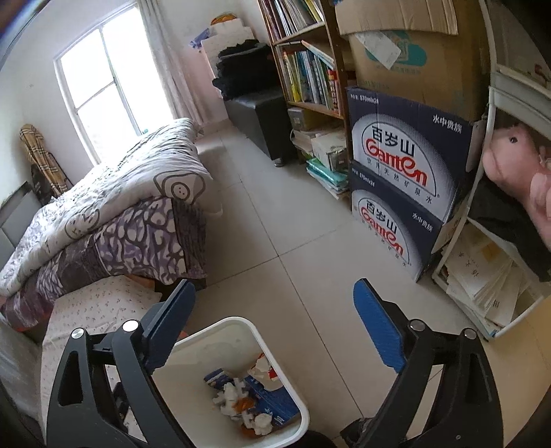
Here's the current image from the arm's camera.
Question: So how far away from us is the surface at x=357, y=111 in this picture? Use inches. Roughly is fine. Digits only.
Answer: 19

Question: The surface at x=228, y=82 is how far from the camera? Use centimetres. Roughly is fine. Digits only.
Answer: 128

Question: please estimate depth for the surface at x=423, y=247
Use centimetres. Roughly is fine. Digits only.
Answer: 44

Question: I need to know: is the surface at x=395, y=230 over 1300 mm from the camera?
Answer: No

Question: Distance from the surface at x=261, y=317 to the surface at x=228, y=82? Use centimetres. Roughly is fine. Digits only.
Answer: 152

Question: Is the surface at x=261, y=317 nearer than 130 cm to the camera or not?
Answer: Yes

